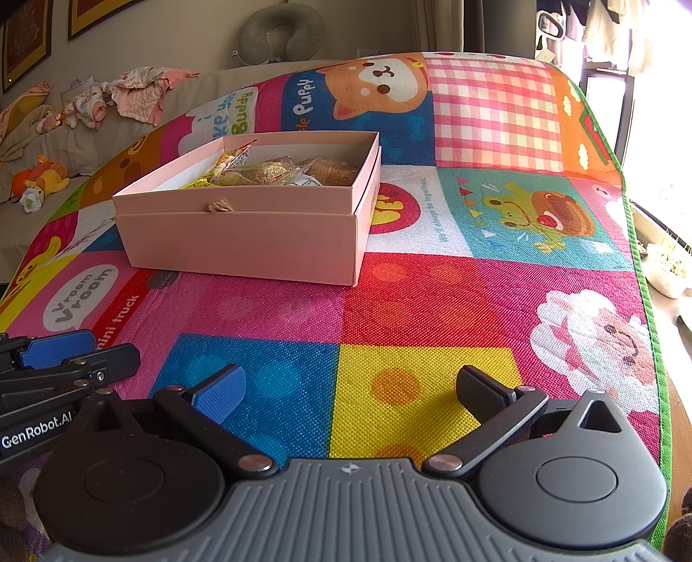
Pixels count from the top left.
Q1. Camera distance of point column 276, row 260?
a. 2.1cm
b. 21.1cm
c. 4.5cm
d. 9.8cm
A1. b

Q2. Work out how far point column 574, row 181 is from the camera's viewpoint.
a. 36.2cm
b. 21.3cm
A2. a

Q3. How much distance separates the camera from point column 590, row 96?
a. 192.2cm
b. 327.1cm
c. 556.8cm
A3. a

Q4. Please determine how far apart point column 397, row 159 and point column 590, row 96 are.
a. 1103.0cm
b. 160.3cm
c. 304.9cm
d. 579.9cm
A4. c

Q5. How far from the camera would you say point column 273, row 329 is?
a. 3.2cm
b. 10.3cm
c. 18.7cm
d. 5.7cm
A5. c

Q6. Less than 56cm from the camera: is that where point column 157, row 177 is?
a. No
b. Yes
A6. b

